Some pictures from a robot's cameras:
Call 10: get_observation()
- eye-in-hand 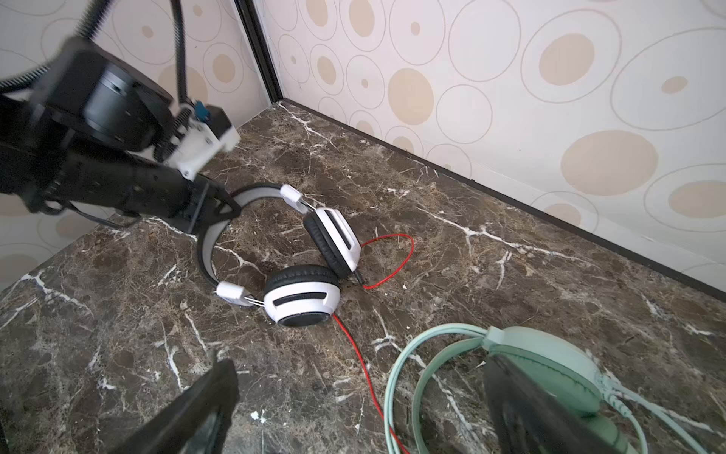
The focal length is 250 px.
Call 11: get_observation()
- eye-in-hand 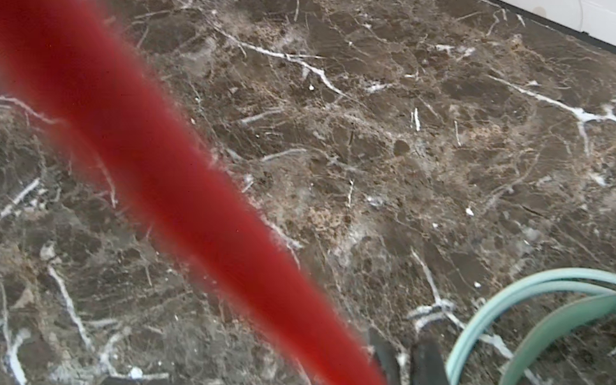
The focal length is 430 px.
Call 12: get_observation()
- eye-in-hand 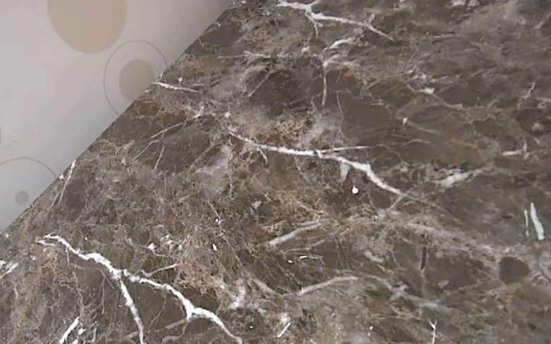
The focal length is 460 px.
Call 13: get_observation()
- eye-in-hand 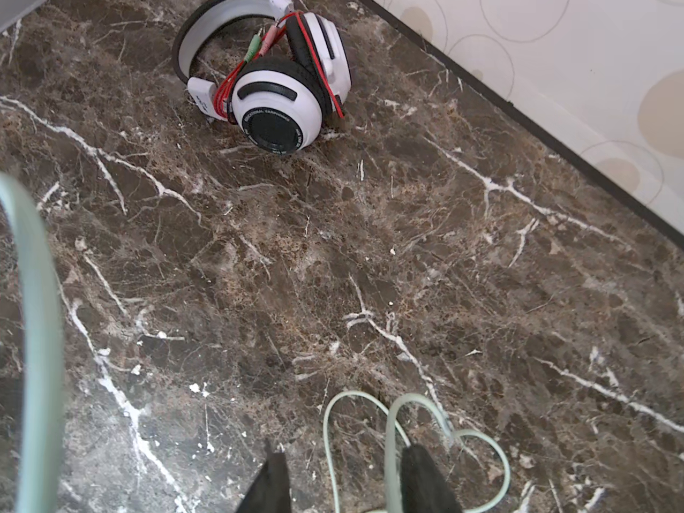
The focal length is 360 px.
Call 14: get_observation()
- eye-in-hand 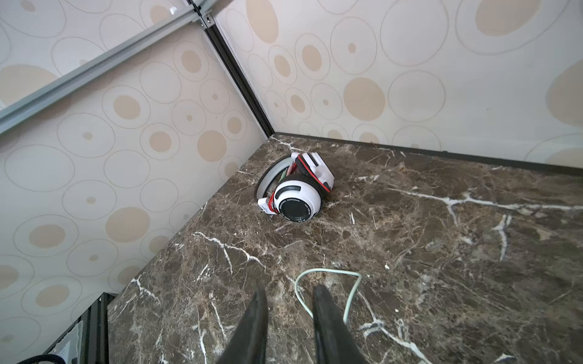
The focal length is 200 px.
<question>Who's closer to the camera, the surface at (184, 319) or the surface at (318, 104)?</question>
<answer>In this photo, of the surface at (184, 319) and the surface at (318, 104), the one closer to the camera is the surface at (184, 319).</answer>
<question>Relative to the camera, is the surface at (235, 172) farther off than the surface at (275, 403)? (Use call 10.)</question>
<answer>Yes.</answer>
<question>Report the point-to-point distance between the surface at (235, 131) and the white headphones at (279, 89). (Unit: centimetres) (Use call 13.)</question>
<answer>Between the surface at (235, 131) and the white headphones at (279, 89), the distance is 12cm.</answer>
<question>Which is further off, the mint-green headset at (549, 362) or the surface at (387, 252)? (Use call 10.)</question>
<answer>Of the pair the mint-green headset at (549, 362) and the surface at (387, 252), the one farther out is the surface at (387, 252).</answer>
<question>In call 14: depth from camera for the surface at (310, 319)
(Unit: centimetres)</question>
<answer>Relative to the camera, the surface at (310, 319) sits at a depth of 32cm.</answer>
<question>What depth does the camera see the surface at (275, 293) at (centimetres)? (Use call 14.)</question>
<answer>The distance from the camera to the surface at (275, 293) is 37cm.</answer>
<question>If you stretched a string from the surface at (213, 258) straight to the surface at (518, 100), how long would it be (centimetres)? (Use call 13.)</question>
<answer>The segment joining the surface at (213, 258) and the surface at (518, 100) has a length of 44cm.</answer>
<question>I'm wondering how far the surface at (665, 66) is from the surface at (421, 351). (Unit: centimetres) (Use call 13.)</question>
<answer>The direct distance between the surface at (421, 351) and the surface at (665, 66) works out to 37cm.</answer>
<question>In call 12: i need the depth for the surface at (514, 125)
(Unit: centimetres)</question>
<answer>Along the camera's viewing axis, the surface at (514, 125) is 35cm out.</answer>
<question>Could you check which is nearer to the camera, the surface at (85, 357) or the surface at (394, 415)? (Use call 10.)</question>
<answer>Looking at the surface at (85, 357) and the surface at (394, 415), what sits nearer the lens is the surface at (394, 415).</answer>
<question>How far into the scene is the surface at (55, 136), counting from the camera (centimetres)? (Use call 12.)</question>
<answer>The camera is separated from the surface at (55, 136) by 61cm.</answer>
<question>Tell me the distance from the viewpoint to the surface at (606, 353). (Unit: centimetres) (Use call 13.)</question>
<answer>Judging by eye, the surface at (606, 353) is 39cm from the camera.</answer>
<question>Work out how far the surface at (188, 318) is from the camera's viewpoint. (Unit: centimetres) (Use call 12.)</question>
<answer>From where the picture was taken, the surface at (188, 318) is about 34cm away.</answer>
